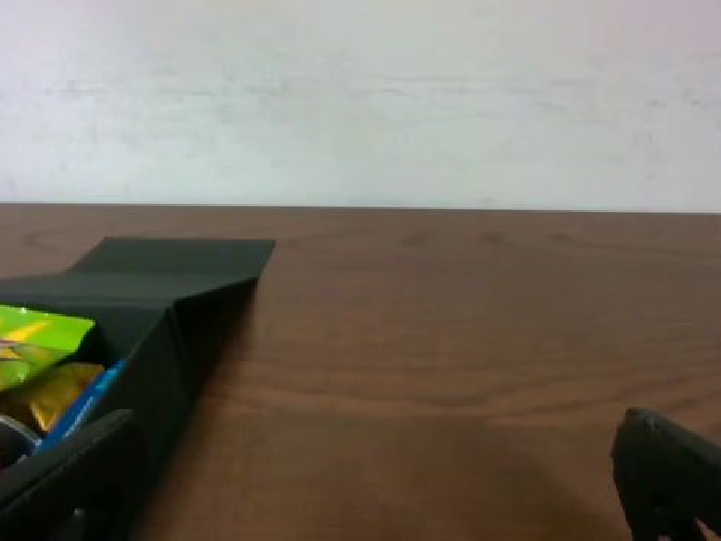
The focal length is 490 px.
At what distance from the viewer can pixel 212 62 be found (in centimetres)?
56.2

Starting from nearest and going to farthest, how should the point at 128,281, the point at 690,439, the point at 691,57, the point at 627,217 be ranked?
the point at 690,439 → the point at 128,281 → the point at 691,57 → the point at 627,217

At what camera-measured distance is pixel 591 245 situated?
0.515m

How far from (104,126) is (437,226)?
43.2cm

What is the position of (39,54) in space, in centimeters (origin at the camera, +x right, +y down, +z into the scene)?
(-37.9, -25.5, 58.0)

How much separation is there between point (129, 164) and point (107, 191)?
55 mm

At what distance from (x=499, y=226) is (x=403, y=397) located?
0.298m

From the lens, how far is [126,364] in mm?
254

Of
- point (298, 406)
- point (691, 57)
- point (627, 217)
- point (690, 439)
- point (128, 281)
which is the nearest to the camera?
point (690, 439)

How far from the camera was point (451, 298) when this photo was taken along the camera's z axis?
0.435 metres

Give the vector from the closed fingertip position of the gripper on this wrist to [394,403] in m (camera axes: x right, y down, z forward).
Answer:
(0.021, 0.055, 0.234)

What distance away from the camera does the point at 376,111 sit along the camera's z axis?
56.9cm

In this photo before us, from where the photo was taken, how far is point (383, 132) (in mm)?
579

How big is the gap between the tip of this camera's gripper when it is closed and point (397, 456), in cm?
21.4

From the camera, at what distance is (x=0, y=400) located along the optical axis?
9.91 inches

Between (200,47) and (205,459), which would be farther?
(200,47)

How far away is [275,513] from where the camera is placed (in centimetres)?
26.4

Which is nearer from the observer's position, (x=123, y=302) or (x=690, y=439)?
(x=690, y=439)

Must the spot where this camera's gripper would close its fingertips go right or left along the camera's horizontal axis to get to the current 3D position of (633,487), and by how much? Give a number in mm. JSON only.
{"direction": "right", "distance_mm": 46}

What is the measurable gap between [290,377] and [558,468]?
18.6 cm

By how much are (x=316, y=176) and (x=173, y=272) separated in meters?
0.217

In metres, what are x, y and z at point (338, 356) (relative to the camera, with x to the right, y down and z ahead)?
(-0.016, 0.066, 0.373)

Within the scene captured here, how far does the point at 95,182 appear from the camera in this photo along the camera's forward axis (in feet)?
2.138

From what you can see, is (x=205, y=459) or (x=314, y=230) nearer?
(x=205, y=459)

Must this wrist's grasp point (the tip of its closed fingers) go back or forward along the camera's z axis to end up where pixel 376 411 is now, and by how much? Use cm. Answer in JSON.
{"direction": "forward", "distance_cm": 23.0}

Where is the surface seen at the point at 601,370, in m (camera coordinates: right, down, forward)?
(0.176, 0.073, 0.349)

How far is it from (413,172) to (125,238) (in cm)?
34.6
